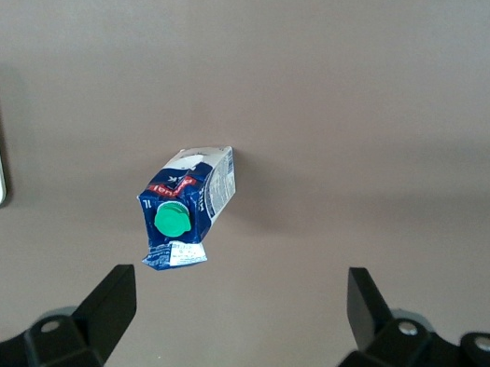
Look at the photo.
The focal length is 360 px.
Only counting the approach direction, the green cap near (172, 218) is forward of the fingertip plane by 0.169 m.
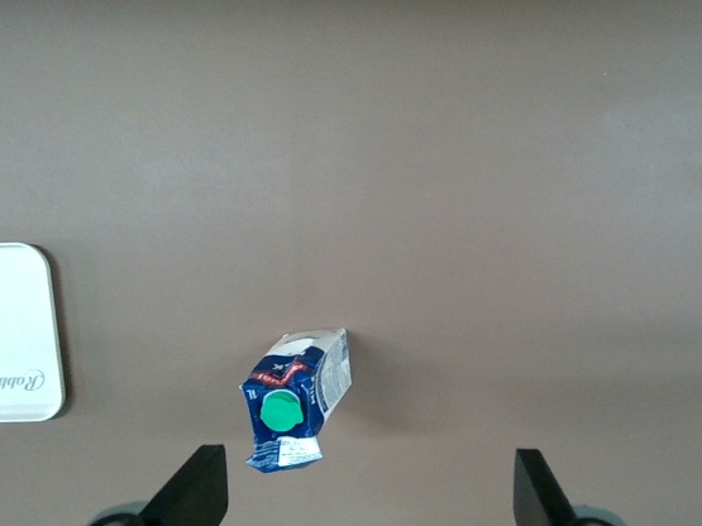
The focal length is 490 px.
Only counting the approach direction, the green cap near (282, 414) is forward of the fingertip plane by 0.226 m.
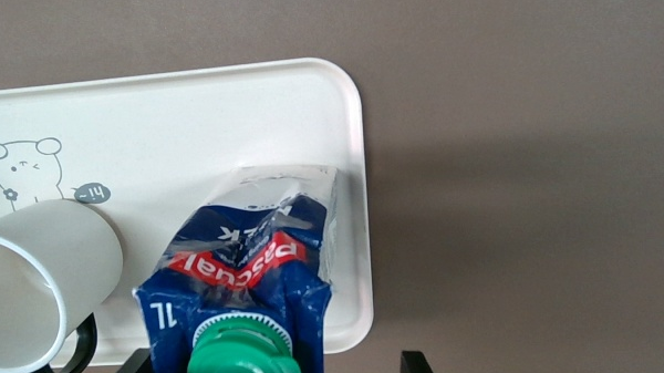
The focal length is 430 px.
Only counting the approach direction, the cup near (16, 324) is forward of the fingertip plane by 0.128 m.
